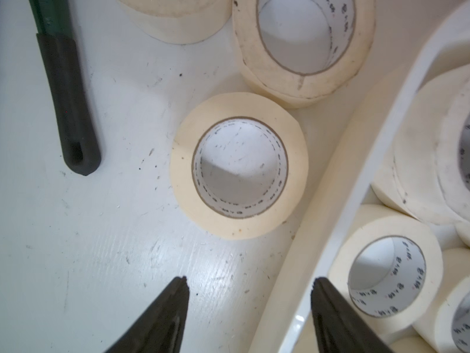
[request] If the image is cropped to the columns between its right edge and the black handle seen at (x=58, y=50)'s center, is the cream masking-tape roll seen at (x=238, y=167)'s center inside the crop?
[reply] Yes
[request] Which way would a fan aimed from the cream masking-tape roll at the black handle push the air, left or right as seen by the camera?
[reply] Left
